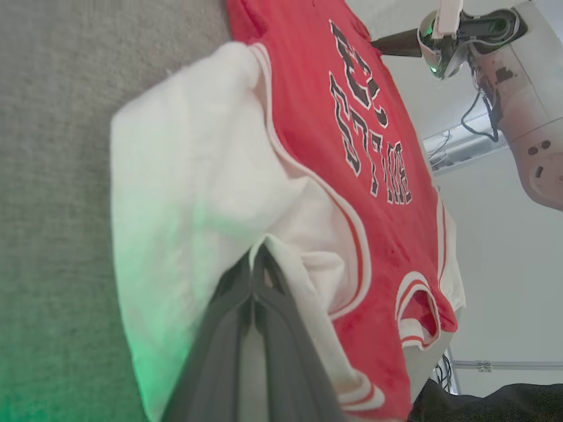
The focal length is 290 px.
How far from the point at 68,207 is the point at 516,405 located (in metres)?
0.916

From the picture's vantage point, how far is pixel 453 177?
1285 mm

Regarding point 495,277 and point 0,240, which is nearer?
point 0,240

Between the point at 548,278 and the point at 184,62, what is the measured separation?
1451 mm

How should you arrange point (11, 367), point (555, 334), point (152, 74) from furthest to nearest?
point (555, 334)
point (152, 74)
point (11, 367)

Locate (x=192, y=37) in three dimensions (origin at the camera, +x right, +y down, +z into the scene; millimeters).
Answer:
(-37, -72, 114)

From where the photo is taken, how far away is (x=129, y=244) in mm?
77

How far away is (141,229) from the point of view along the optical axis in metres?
0.077

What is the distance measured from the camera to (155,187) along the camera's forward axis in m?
0.075

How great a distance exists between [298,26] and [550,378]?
1.489m

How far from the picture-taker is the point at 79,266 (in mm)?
69

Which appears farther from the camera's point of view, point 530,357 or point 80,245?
point 530,357

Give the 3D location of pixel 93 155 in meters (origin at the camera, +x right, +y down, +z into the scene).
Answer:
(-0.052, -0.016, 0.075)

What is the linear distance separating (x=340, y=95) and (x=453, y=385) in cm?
144.8

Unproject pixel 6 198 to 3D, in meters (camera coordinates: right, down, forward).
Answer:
(-0.063, -0.003, 0.059)

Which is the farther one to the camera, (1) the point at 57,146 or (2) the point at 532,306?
(2) the point at 532,306

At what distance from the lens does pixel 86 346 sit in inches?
2.68

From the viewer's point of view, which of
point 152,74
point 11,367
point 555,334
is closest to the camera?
point 11,367

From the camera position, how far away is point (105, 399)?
7.0 cm

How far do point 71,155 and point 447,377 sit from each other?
151.2cm

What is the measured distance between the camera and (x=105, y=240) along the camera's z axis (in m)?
0.074

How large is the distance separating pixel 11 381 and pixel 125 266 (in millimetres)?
34

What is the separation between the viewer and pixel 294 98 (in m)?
0.143
